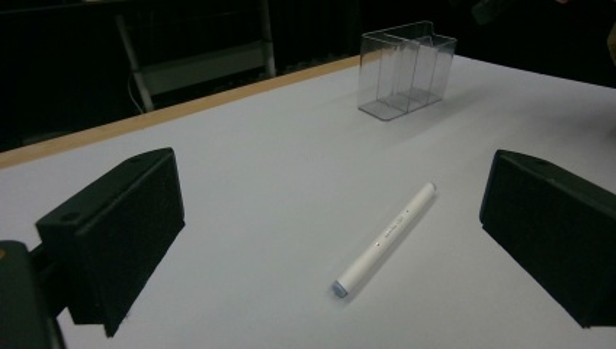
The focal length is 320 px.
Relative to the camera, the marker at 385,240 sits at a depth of 10 inches.
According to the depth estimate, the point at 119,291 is 3 inches from the camera.
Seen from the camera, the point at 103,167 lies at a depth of 14 inches.
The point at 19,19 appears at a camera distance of 40 inches.
